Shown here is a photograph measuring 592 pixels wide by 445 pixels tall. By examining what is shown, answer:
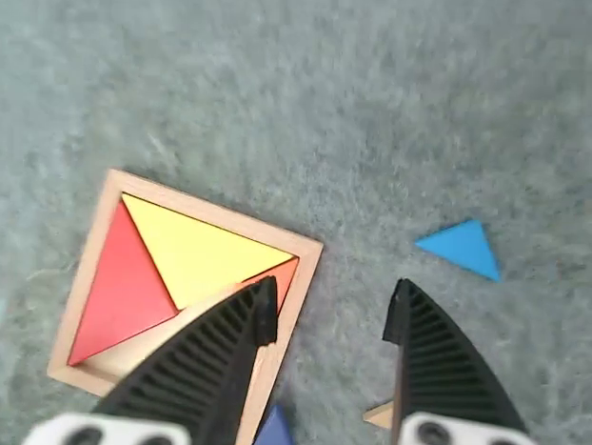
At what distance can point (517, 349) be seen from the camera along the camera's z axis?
9.09 inches

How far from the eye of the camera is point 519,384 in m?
0.232

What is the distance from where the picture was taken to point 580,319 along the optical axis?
0.228 m

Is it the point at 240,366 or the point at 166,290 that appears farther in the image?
the point at 166,290

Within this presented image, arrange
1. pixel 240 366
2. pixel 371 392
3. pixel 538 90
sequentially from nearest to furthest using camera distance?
pixel 240 366, pixel 538 90, pixel 371 392

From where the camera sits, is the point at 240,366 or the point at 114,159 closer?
the point at 240,366

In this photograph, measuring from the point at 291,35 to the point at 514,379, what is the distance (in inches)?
8.42

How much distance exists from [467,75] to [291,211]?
112 millimetres

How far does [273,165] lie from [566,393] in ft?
0.643

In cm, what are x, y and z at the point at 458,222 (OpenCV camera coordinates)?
(8.4, 0.0, 22.6)

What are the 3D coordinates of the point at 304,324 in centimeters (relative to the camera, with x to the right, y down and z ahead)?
(0.4, 5.5, 23.5)

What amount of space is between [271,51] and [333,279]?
123 mm

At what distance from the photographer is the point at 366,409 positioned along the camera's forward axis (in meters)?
0.239

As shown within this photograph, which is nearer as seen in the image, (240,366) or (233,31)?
(240,366)

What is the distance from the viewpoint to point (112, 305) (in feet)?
0.758

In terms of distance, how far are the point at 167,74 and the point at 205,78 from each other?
2.0cm

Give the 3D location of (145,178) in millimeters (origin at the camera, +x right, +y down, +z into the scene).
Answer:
(-81, -23, 231)

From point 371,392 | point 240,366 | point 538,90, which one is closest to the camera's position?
point 240,366

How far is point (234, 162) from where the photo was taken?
229mm

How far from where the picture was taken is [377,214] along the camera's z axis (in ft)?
0.749

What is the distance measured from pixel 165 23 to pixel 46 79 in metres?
0.072

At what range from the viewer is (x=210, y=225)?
22.6cm

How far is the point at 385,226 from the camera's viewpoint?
0.750ft
